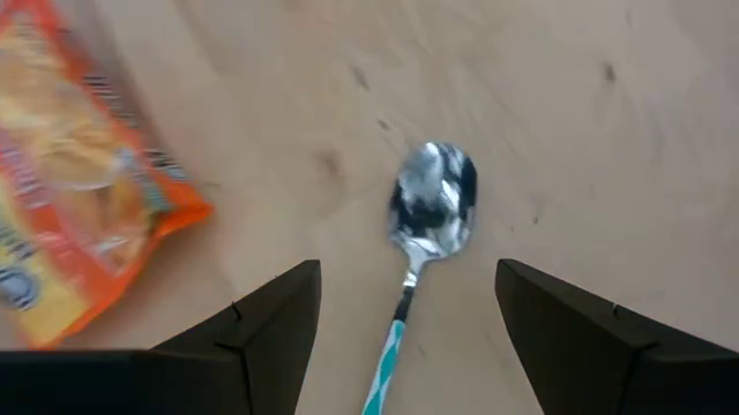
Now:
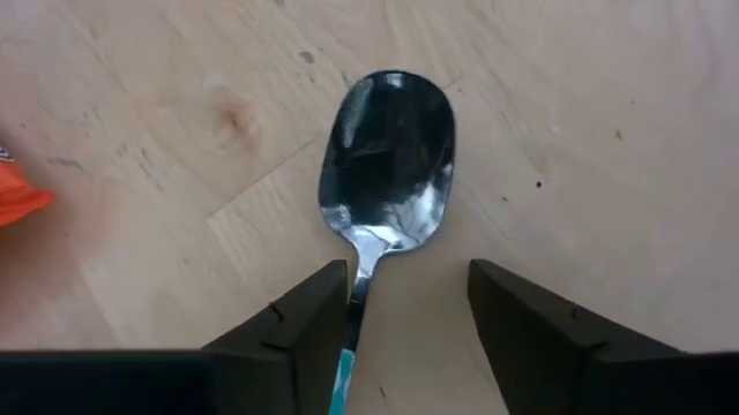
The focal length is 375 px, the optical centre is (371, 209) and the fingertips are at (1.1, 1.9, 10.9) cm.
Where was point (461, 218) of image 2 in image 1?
[482, 238]
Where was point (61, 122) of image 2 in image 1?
[215, 158]
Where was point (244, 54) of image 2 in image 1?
[341, 121]
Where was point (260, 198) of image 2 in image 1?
[345, 217]
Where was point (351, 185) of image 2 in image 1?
[409, 212]
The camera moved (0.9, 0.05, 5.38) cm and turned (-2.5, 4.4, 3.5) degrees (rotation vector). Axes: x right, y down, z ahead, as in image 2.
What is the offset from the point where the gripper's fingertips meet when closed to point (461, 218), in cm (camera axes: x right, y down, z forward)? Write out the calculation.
Same point in image 1: (482, 238)
Lens distortion: small, but there's too little parallax to triangulate reliably
Depth by eye ~ 10.3 cm
Right of the camera = (x - centre x) * depth / focal length = (461 - 371) * 10.3 / 375 = 2.5 cm
Down from the camera = (y - centre y) * depth / focal length = (218 - 209) * 10.3 / 375 = 0.2 cm
Offset = (right, down, depth) - fingertips = (2.5, 0.2, 10.3) - (1.1, 1.9, 10.9) = (1.4, -1.7, -0.6) cm
Is that point where the fingertips would close? maybe
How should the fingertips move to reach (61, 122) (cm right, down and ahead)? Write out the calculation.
Same point in image 1: (215, 158)
Lens distortion: small
With the camera's turn undone = (215, 158) rotated by (2.5, -4.4, -3.5) degrees = (175, 150)
Shift in x = 175 - 61 = 114 px
Pixels from centre = 175 - 371 = -196 px
Depth = (focal length * move right - pixels from centre * move ahead) / shift = (375 * 0.9 - (-196) * 5.38) / 114 = (337.5 - (-1054.48)) / 114 = 1391.98 / 114 = 12.2 cm
Right of the camera = (x - centre x) * depth / focal length = (61 - 371) * 12.2 / 375 = -10.1 cm
Down from the camera = (y - centre y) * depth / focal length = (122 - 209) * 12.2 / 375 = -2.8 cm
Offset = (right, down, depth) - fingertips = (-10.1, -2.8, 12.2) - (1.1, 1.9, 10.9) = (-11.2, -4.7, 1.3) cm
Is that point where the fingertips would close? no
